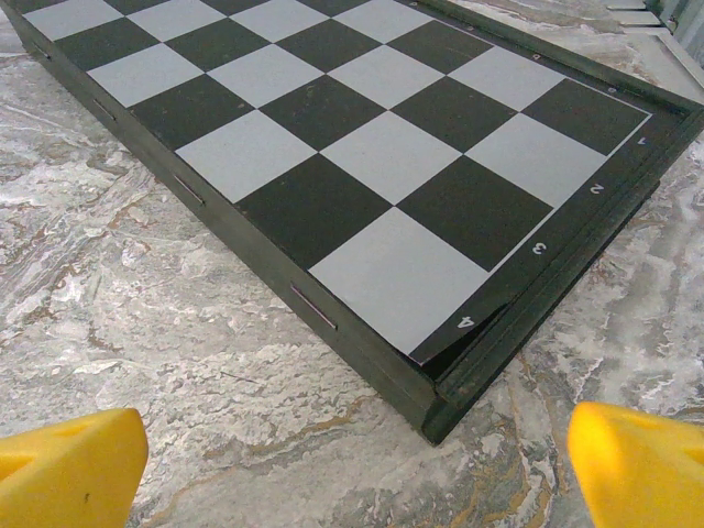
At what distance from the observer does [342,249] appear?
139 millimetres

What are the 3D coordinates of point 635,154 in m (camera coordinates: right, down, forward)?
(0.112, -0.044, 0.170)

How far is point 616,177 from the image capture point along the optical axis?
0.532 feet

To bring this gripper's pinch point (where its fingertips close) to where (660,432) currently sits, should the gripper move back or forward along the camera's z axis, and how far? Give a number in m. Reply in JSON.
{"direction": "back", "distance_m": 0.019}

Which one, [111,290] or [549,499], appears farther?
[111,290]

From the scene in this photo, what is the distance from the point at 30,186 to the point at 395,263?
7.61 inches

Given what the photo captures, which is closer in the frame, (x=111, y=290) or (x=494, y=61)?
(x=111, y=290)

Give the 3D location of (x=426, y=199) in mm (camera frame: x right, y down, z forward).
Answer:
(26, -23, 152)

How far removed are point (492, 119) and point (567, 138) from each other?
1.22 inches

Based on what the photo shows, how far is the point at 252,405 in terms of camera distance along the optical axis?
0.149m

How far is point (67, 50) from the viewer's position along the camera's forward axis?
213 mm

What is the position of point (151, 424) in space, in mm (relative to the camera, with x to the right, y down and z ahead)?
(-69, 54, 145)

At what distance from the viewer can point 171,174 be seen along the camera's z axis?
0.187 meters

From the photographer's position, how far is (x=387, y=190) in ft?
0.508

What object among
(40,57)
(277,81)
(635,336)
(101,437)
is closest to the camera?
(101,437)

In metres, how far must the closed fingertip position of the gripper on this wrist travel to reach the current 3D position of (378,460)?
0.054

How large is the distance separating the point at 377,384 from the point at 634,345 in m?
0.099

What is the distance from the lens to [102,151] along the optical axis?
0.227 m

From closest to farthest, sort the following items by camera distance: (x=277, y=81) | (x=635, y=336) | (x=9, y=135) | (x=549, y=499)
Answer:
(x=549, y=499) → (x=635, y=336) → (x=277, y=81) → (x=9, y=135)

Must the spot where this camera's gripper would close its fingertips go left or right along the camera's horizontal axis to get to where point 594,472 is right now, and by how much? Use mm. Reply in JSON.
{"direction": "right", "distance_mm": 48}

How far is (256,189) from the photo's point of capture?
0.509ft

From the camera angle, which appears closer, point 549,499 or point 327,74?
point 549,499

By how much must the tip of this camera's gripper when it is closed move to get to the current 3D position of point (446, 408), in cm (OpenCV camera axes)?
(2.7, 0.9, 3.8)

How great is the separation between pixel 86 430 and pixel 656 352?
181mm

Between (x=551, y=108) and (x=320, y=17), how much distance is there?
0.438 feet

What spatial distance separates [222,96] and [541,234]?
0.145 m

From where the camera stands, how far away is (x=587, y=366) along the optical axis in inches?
6.15
